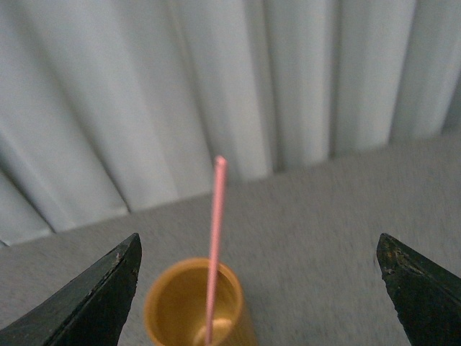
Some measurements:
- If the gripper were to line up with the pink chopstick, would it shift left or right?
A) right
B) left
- B)
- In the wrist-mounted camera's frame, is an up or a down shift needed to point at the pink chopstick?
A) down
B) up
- A)
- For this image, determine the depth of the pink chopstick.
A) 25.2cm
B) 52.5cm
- A)
